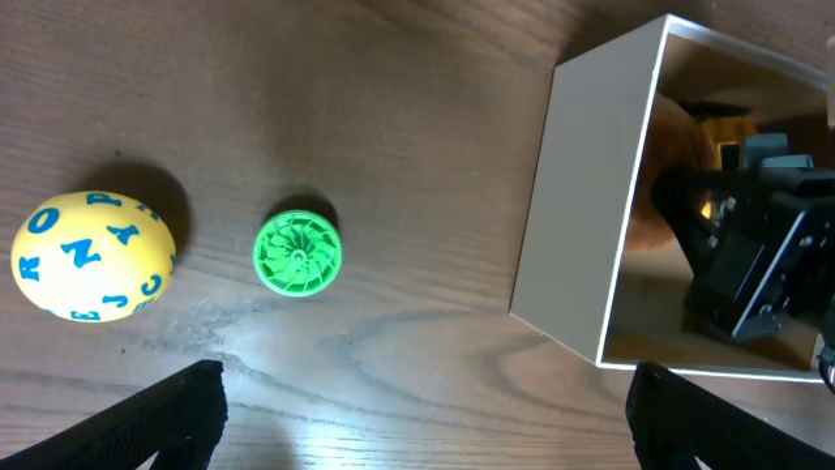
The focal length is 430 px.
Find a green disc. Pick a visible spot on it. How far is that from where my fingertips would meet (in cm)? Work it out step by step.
Where the fingertips would meet: at (416, 386), depth ≈ 9.5 cm
Green disc: at (299, 251), depth ≈ 24.9 cm
Ahead = object depth - fingertip depth = 24.9 - 9.5 = 15.4 cm
Right of the fingertips ≈ -7.0 cm
Down from the fingertips ≈ -2.5 cm
Total distance = sqrt(ahead^2 + right^2 + down^2) = sqrt(15.4^2 + (-7.0)^2 + (-2.5)^2) = 17.1 cm
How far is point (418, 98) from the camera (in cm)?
28.6
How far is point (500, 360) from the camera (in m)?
0.323
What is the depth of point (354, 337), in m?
0.290
